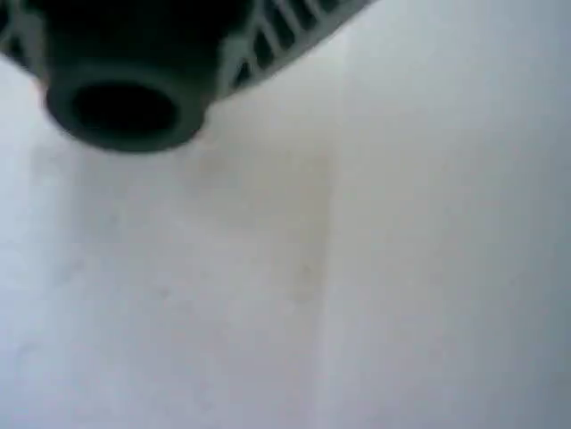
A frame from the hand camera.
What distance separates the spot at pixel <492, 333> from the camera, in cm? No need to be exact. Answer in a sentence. The estimated depth of the spot at pixel <492, 333> from the camera is 17 centimeters.
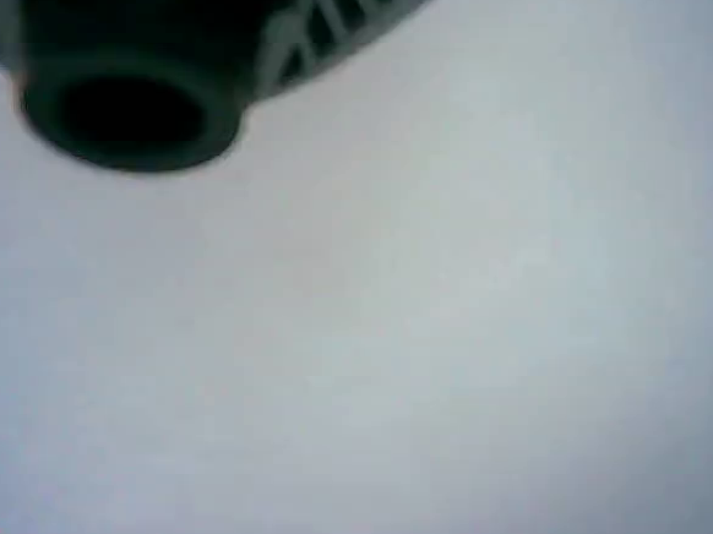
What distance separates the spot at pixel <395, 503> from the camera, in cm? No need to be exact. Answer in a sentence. The estimated depth of the spot at pixel <395, 503> from the camera is 18 centimeters.
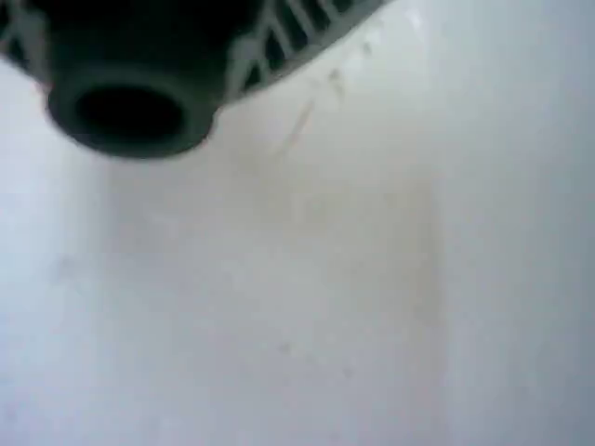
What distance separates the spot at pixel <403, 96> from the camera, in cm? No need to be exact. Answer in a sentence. The estimated depth of the spot at pixel <403, 96> from the camera is 16 centimeters.
